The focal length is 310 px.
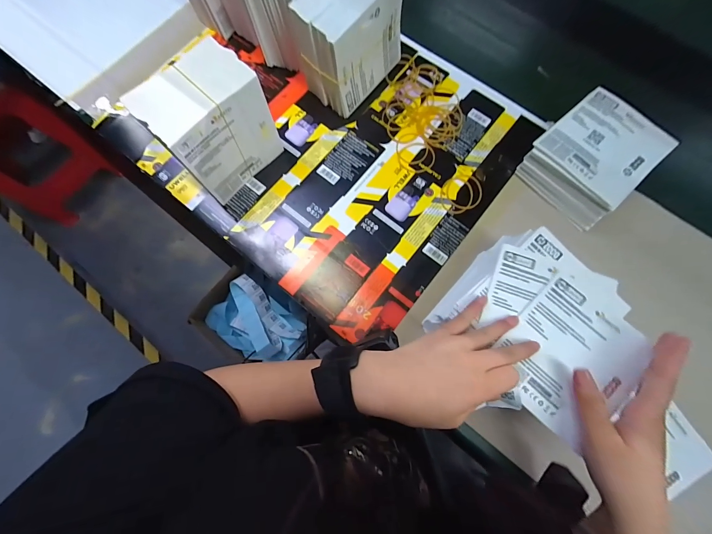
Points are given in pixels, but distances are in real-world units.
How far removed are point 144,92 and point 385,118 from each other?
283mm

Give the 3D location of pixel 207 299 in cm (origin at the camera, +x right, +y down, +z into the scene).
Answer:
(-37.9, 8.2, 78.4)

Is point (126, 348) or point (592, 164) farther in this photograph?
point (126, 348)

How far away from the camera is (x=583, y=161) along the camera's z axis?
0.356 m

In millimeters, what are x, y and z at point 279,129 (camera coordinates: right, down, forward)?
(-107, -193, 430)

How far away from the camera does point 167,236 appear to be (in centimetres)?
117.9

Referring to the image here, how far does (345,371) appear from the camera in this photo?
0.239 m

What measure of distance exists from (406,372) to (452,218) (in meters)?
0.234

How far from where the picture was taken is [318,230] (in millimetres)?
394

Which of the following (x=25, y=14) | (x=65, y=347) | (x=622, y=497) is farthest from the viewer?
(x=65, y=347)

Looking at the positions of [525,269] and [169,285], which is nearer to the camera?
[525,269]

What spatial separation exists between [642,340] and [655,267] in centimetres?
29.2

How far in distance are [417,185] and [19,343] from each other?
1897mm

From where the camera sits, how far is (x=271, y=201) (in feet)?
1.320

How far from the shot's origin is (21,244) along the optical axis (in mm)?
1391

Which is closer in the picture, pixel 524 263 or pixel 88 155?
pixel 524 263

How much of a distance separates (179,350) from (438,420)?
1133 mm

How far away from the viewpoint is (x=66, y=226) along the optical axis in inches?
47.22

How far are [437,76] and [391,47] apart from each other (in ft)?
0.263

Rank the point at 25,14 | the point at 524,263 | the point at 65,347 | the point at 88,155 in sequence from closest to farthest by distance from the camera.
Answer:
the point at 524,263
the point at 25,14
the point at 88,155
the point at 65,347

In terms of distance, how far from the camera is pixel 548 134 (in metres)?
0.369

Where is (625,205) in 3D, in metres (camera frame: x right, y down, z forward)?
(0.424, -0.097, 0.483)

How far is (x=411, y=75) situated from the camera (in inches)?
17.61
